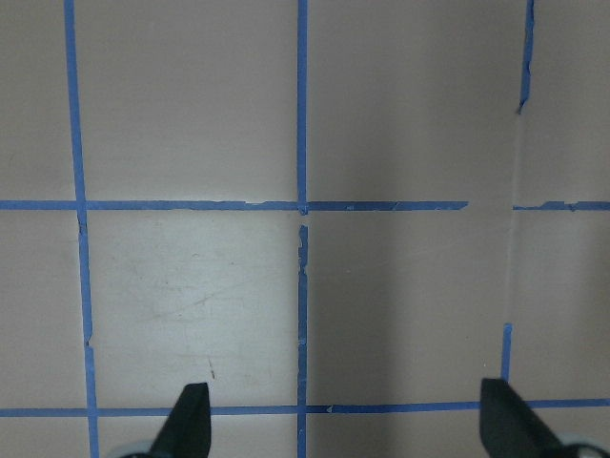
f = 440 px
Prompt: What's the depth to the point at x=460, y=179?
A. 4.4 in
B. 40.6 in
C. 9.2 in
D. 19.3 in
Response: D

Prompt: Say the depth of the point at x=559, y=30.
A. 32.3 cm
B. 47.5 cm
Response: B

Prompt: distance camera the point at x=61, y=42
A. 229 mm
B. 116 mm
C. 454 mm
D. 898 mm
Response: C

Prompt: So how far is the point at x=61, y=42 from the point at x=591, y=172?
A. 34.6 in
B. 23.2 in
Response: B

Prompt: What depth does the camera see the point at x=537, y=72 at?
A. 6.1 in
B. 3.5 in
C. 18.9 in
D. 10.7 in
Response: C

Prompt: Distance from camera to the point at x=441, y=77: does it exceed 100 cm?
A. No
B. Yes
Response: A

